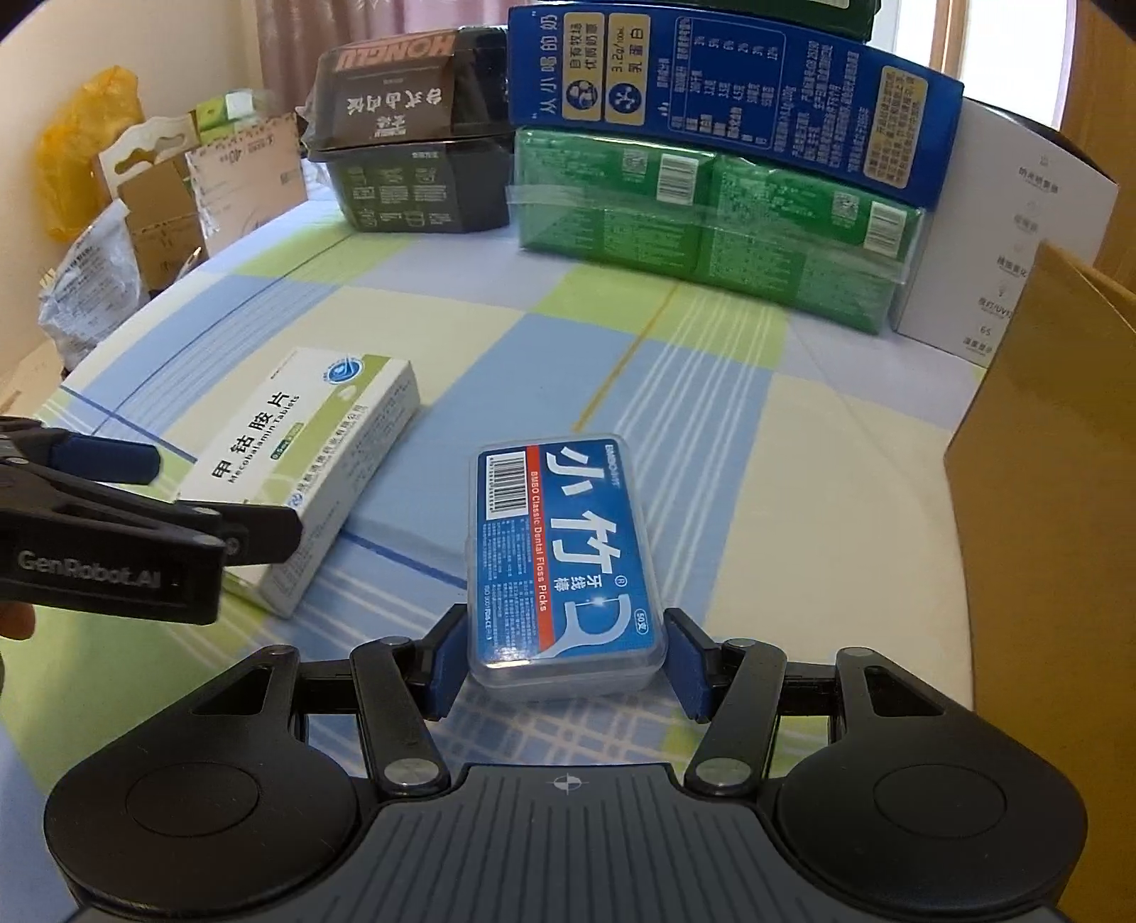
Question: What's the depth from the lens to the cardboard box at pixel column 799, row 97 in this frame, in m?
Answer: 0.218 m

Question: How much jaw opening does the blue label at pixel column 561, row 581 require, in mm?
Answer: 43 mm

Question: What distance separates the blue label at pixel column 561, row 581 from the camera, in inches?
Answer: 5.2 in

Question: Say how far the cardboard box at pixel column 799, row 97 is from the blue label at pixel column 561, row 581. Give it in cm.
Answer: 29.2 cm

